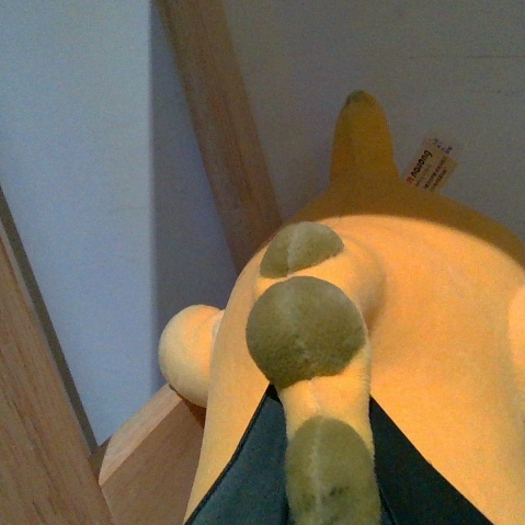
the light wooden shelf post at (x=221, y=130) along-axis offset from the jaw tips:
21.5 cm.
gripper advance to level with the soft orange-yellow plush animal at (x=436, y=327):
1.6 cm.
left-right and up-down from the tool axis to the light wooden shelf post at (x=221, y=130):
Left by 4.1 cm, up by 0.4 cm.
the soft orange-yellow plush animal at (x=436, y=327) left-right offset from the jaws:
Right by 3.6 cm.
